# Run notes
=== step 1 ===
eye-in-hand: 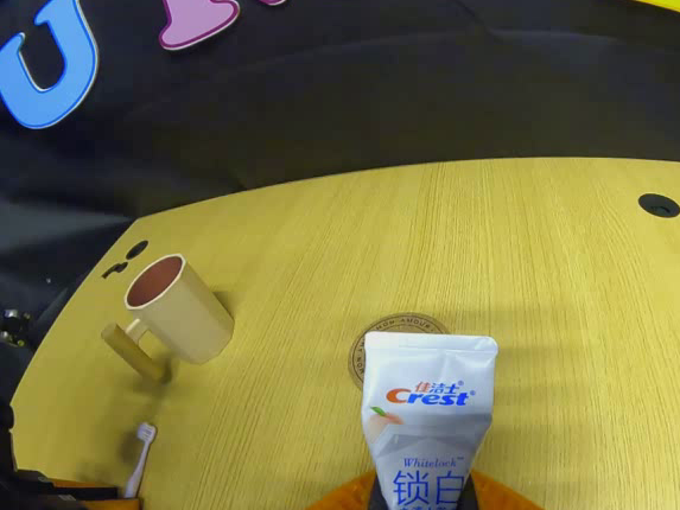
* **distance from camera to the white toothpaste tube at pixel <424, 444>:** 10.2 centimetres
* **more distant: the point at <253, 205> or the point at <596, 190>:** the point at <253, 205>
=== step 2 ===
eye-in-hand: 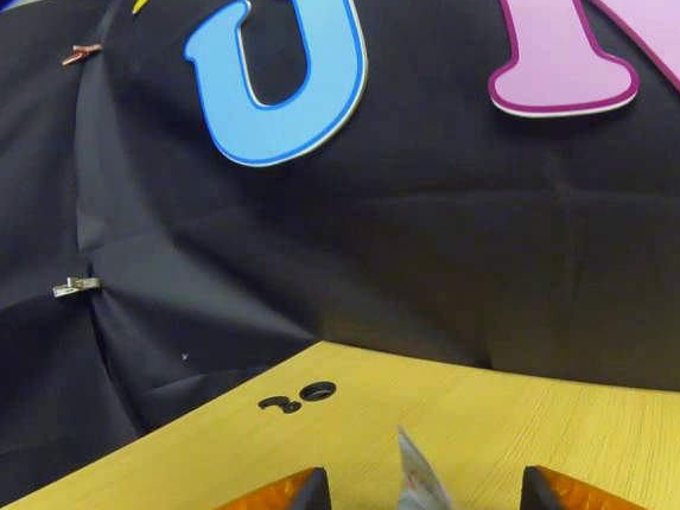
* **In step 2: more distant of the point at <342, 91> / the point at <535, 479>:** the point at <342, 91>
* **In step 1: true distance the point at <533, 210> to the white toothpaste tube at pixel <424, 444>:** 40.7 centimetres
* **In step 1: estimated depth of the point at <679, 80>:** 29.8 centimetres
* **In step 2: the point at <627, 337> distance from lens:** 30.1 centimetres
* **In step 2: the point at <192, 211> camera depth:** 58.6 centimetres
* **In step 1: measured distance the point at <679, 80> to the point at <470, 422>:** 54.3 centimetres
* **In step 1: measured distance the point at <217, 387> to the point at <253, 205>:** 38.3 centimetres
